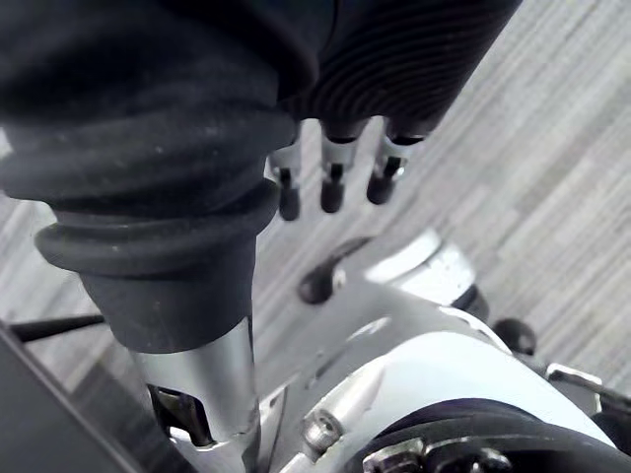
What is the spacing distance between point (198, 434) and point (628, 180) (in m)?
0.69

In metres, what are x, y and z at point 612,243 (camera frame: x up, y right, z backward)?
(0.011, 0.498, -0.478)

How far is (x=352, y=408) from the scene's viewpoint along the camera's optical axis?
0.312 feet

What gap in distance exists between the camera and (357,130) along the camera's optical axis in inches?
4.73

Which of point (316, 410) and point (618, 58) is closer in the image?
point (316, 410)

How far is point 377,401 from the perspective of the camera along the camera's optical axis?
94 mm

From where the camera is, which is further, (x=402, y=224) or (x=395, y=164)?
(x=402, y=224)

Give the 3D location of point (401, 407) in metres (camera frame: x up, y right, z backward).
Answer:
(-0.048, 0.028, -0.090)

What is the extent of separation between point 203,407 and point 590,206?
2.109 feet

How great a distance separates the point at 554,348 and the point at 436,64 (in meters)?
0.61

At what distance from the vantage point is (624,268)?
0.48 m

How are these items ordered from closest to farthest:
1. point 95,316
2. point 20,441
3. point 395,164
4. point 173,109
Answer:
point 173,109 → point 395,164 → point 20,441 → point 95,316

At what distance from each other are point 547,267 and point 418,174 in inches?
10.32

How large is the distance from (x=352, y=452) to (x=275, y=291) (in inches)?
19.47

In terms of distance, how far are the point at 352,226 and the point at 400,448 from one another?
469mm

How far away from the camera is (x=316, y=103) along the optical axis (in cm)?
9.2

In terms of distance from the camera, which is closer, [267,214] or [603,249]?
[267,214]

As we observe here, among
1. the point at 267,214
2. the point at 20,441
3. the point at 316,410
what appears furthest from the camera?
the point at 20,441

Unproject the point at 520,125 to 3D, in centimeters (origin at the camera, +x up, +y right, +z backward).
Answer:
(20.4, 34.7, -48.5)

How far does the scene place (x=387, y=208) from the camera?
0.52 metres

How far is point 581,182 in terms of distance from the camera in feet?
1.57

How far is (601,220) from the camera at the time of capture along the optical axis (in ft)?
1.57

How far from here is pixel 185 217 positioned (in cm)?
5.0
